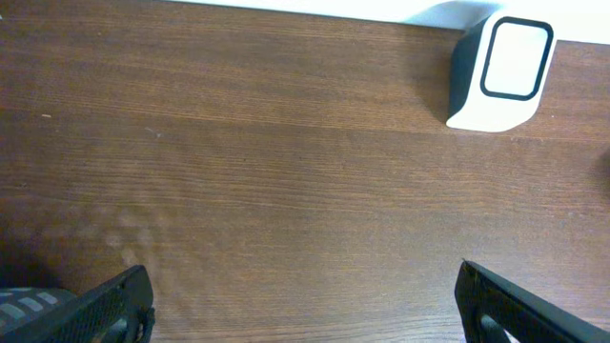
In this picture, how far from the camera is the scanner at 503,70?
13.8 inches

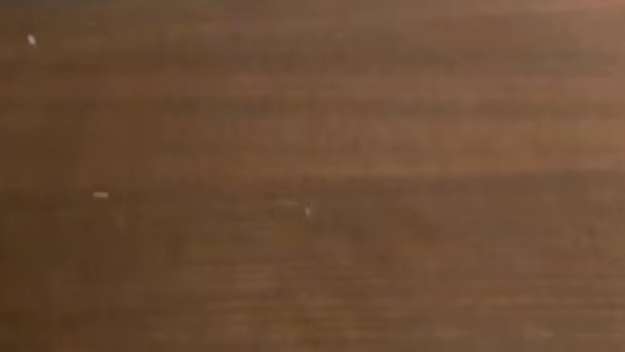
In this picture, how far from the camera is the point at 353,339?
17.3 inches

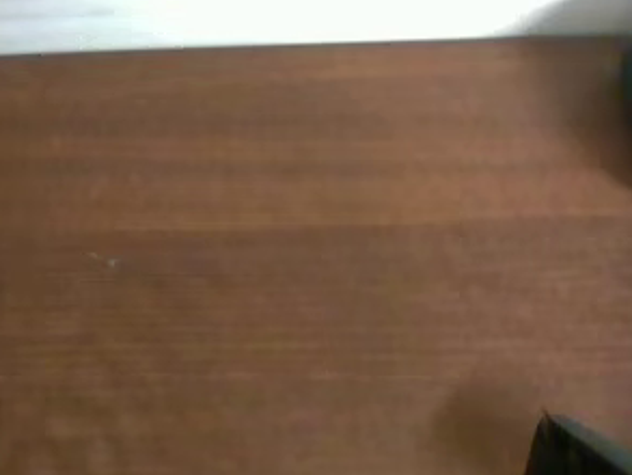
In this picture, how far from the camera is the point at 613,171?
21.2 inches

